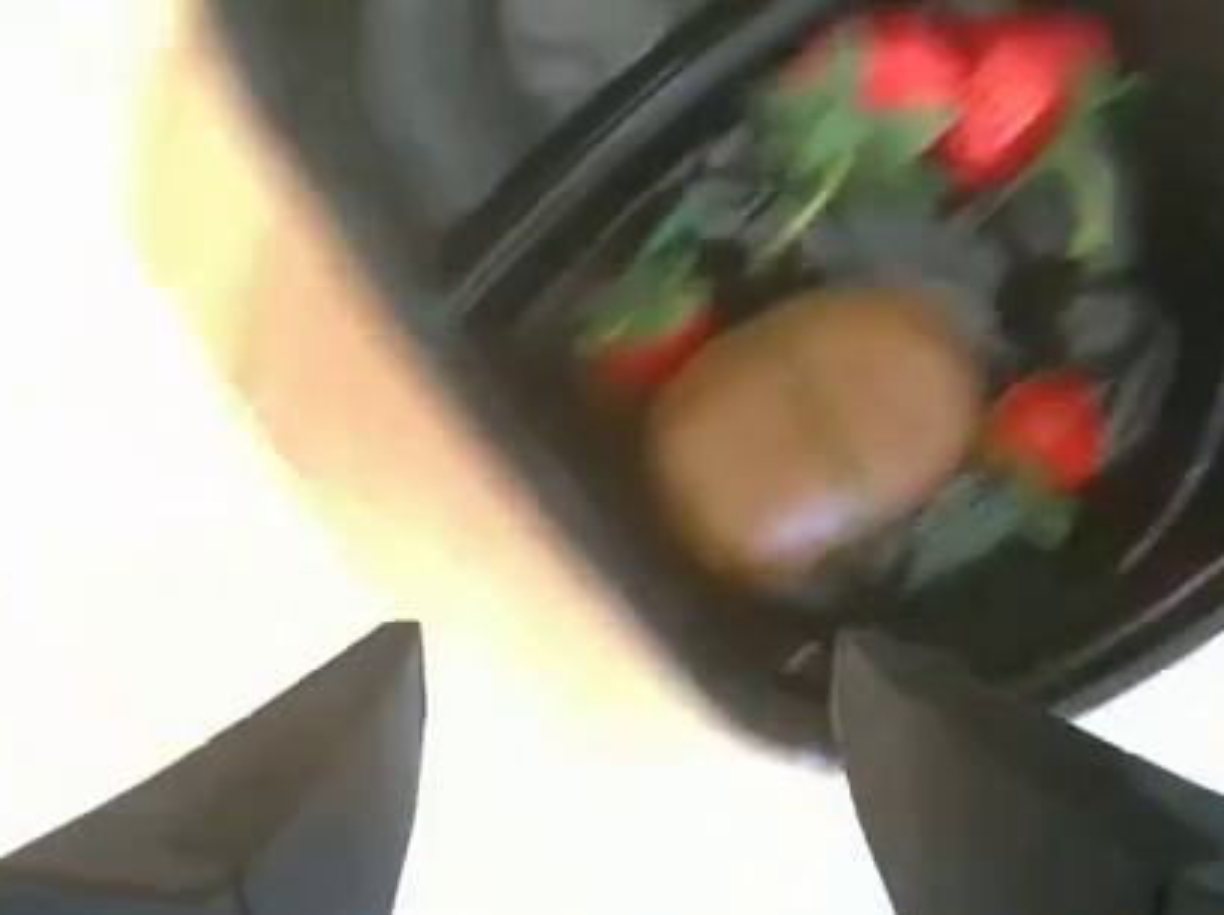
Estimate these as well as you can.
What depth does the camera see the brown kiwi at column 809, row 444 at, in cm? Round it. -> 18 cm
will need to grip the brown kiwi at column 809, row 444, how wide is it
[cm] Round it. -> 7 cm
